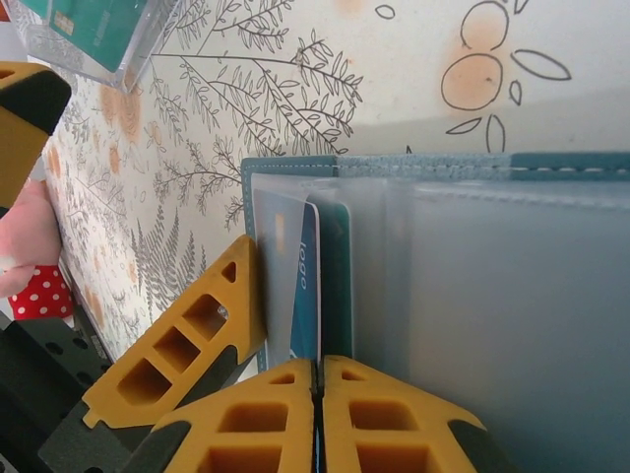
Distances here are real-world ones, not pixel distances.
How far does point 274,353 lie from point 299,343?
0.085 ft

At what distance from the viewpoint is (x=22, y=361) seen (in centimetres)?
12.9

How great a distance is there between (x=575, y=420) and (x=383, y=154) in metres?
0.066

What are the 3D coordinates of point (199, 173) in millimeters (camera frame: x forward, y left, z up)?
(174, 52, 28)

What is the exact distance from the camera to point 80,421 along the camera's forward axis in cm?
9.5

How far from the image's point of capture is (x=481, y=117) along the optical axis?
3.03 inches

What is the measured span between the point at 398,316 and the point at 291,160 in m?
0.058

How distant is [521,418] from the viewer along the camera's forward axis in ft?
0.236

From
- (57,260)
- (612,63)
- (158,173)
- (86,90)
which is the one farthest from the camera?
(57,260)

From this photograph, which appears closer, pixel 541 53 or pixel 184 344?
pixel 541 53

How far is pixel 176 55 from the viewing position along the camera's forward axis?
172mm

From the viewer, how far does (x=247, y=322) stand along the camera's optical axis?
113 mm

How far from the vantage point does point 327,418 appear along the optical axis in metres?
0.064

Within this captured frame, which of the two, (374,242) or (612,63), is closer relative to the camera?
(612,63)

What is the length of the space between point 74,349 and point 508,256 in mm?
156

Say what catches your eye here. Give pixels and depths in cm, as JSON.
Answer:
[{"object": "dark blue credit card", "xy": [308, 287], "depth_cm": 9.8}, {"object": "slate-blue card holder", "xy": [296, 166], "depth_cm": 11.7}]

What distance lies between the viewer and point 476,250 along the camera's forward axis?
7.3cm

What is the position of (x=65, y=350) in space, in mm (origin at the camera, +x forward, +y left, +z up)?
(144, 94, -43)
